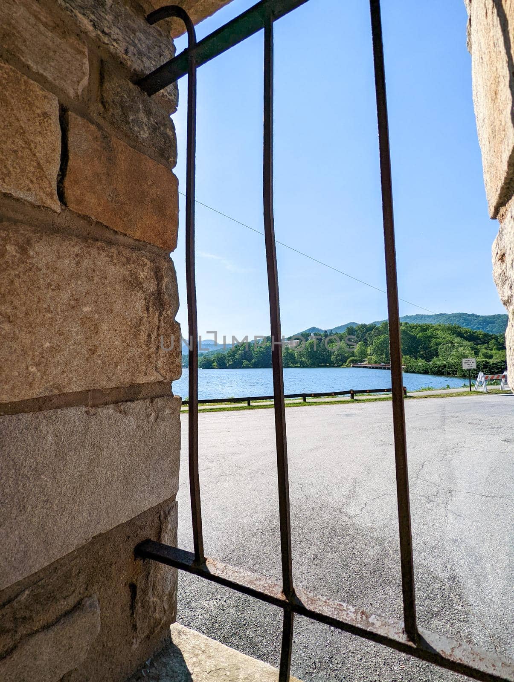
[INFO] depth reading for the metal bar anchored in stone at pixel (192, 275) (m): 0.657
